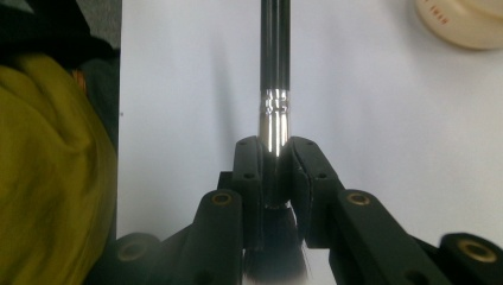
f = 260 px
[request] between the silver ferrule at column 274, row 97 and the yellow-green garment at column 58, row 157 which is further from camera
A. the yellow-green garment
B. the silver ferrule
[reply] A
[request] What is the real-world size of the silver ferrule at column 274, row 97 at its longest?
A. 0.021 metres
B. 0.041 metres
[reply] A
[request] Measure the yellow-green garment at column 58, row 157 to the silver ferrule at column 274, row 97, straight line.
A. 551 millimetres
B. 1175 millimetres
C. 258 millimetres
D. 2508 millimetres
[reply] C
